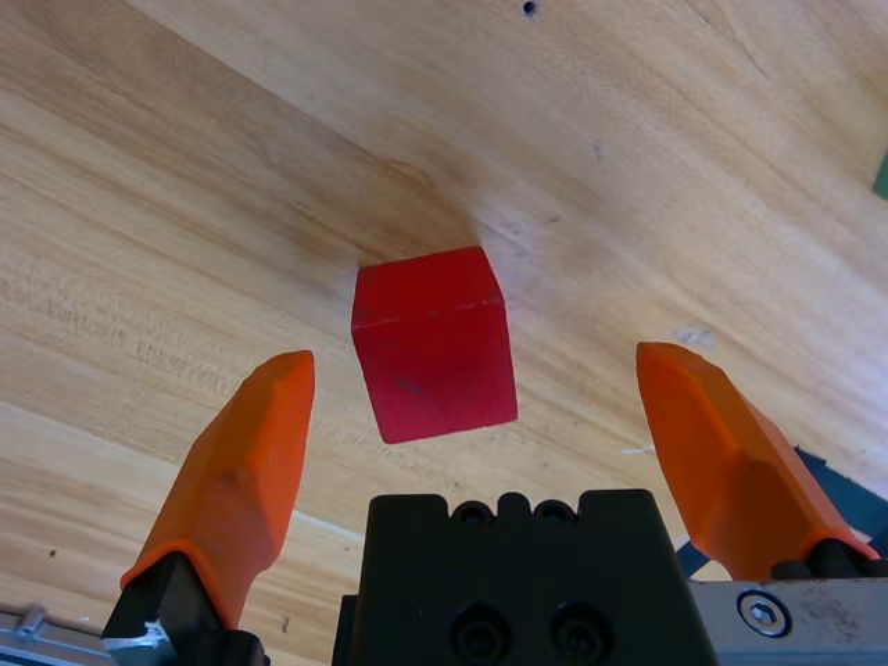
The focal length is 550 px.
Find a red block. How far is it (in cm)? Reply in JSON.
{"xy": [430, 332], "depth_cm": 13.8}
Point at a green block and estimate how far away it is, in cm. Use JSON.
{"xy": [880, 188], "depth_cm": 17.1}
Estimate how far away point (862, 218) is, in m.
0.18
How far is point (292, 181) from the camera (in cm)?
15.9
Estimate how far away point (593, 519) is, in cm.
7.6
